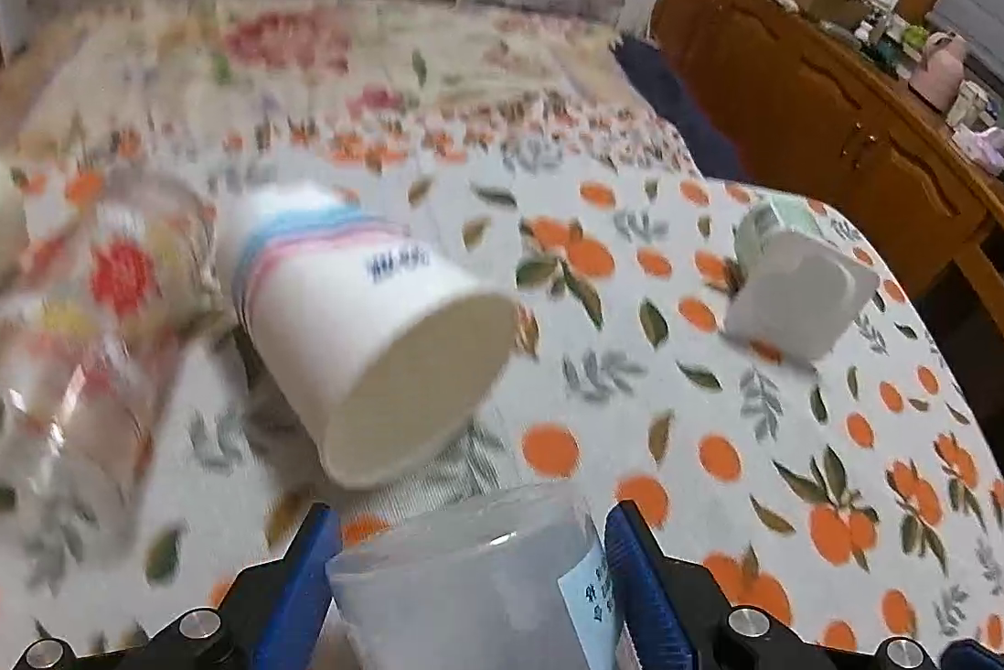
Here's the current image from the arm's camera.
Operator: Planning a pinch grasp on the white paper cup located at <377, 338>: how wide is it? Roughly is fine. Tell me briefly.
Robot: That'd be about 58 mm.
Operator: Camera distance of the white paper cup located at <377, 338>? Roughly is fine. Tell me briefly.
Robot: It's about 127 mm away.
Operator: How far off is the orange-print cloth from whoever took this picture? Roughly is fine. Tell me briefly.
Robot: Depth: 209 mm.
